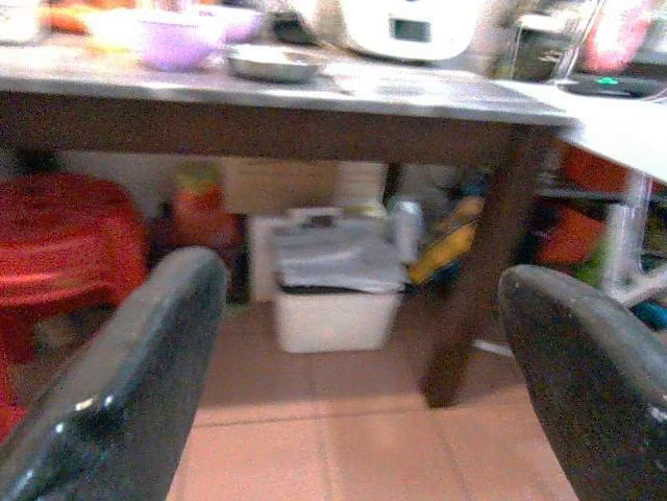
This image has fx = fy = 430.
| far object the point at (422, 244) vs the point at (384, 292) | the point at (422, 244) |
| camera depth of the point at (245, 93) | 20.8 inches |
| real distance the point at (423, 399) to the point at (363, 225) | 19.0 inches |
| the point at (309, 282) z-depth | 39.6 inches |
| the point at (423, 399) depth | 41.6 inches |
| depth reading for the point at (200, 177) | 43.5 inches |
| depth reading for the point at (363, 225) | 47.2 inches |
